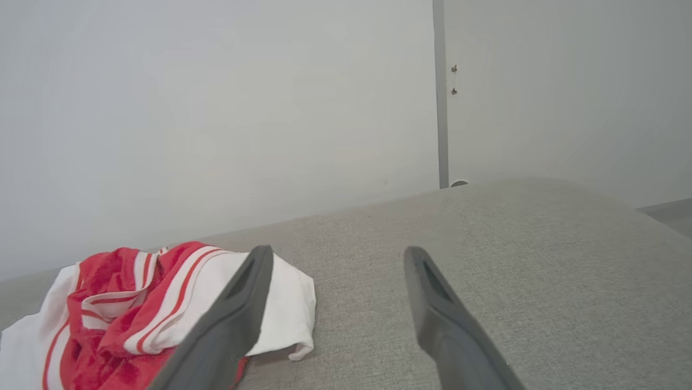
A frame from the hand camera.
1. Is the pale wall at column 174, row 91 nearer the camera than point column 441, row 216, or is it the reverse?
point column 441, row 216
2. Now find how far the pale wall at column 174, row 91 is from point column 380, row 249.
0.405 m
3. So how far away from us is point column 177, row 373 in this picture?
0.066 m
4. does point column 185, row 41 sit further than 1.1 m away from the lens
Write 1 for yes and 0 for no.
0
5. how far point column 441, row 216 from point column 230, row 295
0.328 m
